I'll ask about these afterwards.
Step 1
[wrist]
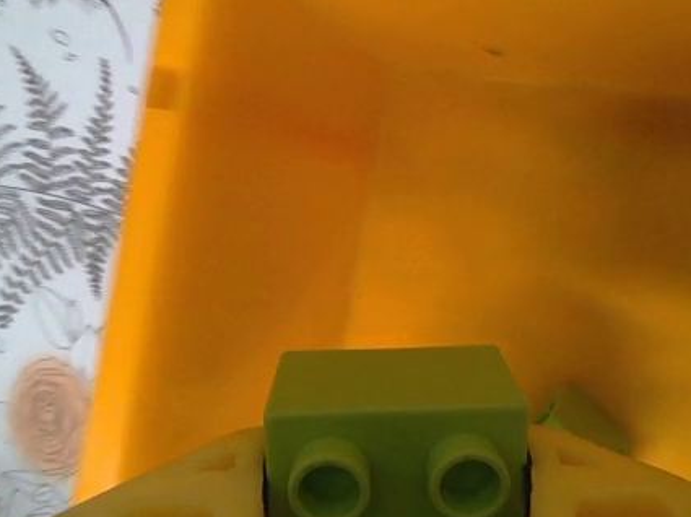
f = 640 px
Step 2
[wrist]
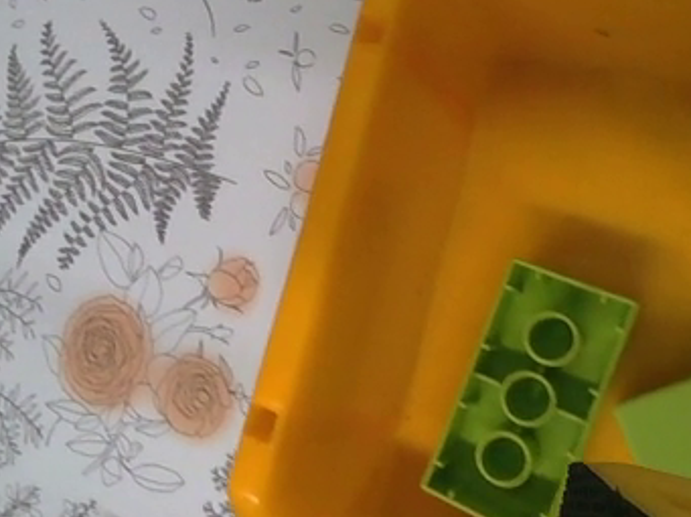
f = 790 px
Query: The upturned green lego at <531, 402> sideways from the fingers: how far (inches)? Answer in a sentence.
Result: The lateral shift required before the jaws line up with the upturned green lego at <531, 402> is 2.7 in to the right.
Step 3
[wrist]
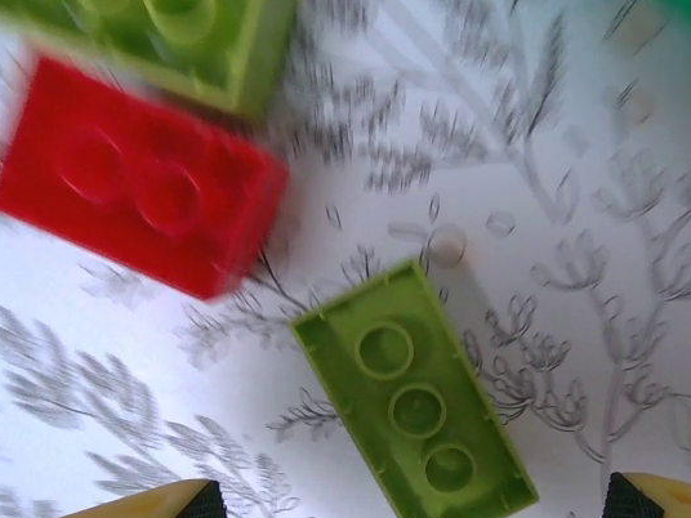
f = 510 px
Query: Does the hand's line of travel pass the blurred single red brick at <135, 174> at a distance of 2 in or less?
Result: no
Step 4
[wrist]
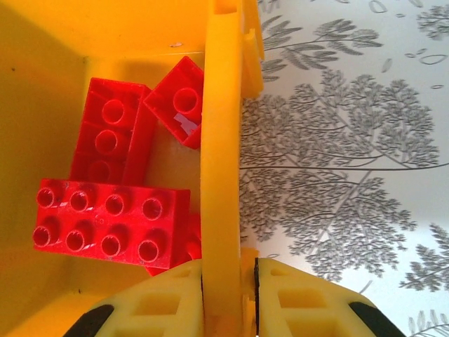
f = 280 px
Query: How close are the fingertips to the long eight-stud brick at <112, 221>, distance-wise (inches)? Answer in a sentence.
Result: The distance separating the long eight-stud brick at <112, 221> from the fingertips is 2.1 in.
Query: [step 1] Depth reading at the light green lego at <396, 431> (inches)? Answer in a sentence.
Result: Measured from the camera, the light green lego at <396, 431> is 2.8 in away.
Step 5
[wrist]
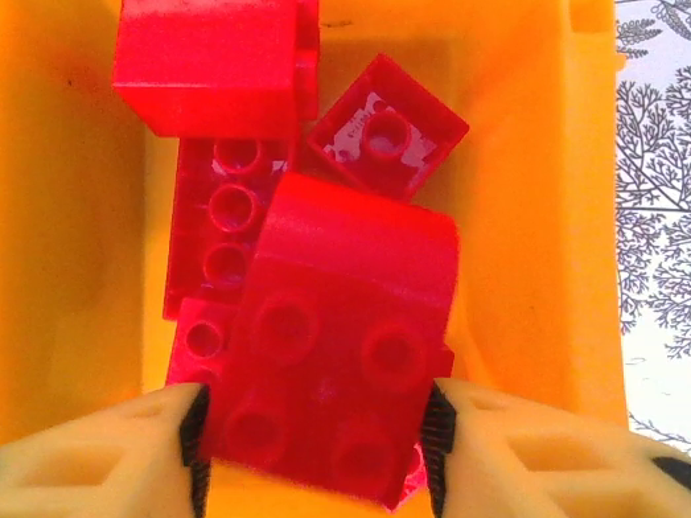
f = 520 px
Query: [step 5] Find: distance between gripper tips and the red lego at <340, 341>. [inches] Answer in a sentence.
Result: The straight-line distance between the gripper tips and the red lego at <340, 341> is 0.8 in.
